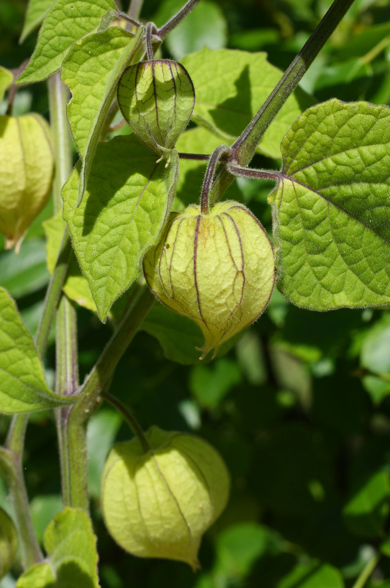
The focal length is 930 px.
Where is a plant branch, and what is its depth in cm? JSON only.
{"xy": [114, 350], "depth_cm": 27.8}
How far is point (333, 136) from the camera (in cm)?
23.7
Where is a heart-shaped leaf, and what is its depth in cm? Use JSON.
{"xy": [119, 214], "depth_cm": 23.0}
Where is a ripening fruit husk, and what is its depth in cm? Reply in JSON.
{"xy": [214, 270], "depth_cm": 23.2}
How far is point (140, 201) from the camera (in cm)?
23.1
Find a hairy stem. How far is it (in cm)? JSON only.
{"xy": [66, 330], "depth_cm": 31.3}
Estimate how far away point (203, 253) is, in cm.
23.2
